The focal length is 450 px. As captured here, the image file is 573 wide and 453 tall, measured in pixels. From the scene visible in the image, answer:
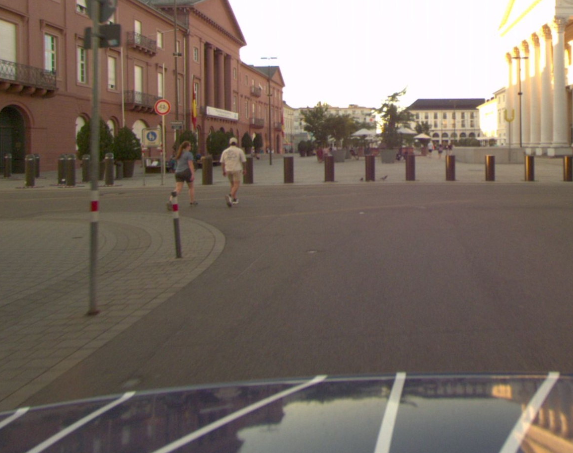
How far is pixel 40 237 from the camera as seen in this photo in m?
10.2

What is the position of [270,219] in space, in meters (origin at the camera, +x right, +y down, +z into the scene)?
(-0.22, -0.20, 10.85)

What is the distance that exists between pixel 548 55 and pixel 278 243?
50.2 m

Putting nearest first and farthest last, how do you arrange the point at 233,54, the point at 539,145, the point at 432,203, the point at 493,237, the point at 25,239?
the point at 493,237 → the point at 25,239 → the point at 432,203 → the point at 539,145 → the point at 233,54

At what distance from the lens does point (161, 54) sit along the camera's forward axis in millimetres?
45923

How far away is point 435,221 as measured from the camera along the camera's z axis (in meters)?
9.29

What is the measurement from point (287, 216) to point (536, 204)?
6.47 m

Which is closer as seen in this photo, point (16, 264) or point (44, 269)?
point (44, 269)

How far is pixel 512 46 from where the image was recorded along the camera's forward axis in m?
55.7

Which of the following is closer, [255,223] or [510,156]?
[255,223]

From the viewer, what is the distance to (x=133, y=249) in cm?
876

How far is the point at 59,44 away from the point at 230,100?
32679mm

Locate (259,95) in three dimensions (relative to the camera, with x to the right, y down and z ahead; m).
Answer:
(-3.91, -22.00, 76.95)

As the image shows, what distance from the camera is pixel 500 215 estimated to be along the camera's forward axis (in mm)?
9685

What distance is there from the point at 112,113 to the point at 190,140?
30.8 ft

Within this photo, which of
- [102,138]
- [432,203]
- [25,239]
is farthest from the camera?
[102,138]

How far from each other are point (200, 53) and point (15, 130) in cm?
2704

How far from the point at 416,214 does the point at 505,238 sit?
9.85 feet

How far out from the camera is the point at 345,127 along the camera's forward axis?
3901 cm

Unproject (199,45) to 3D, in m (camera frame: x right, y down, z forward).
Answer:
(-9.41, -20.52, 52.80)

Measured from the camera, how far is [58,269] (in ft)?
25.0

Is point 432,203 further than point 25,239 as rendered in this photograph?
Yes

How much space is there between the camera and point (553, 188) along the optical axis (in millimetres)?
14049
